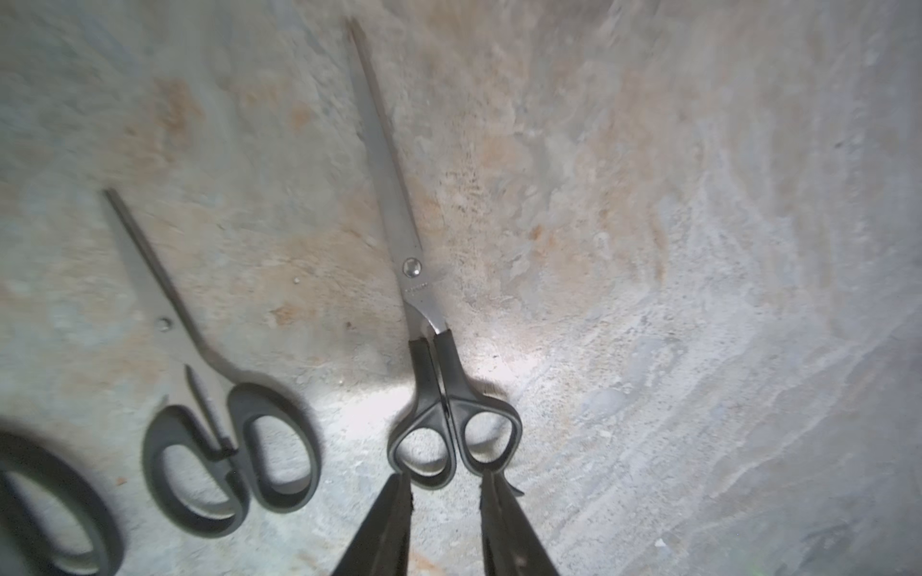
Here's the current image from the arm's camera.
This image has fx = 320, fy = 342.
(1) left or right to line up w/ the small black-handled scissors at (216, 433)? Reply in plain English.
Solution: The small black-handled scissors at (216, 433) is positioned to the gripper's left.
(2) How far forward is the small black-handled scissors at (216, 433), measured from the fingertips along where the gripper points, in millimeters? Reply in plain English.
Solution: The forward distance from the fingertips along the tool axis to the small black-handled scissors at (216, 433) is 17 millimeters.
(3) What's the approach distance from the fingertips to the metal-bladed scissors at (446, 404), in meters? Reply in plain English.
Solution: The forward distance from the fingertips along the tool axis to the metal-bladed scissors at (446, 404) is 0.028 meters.
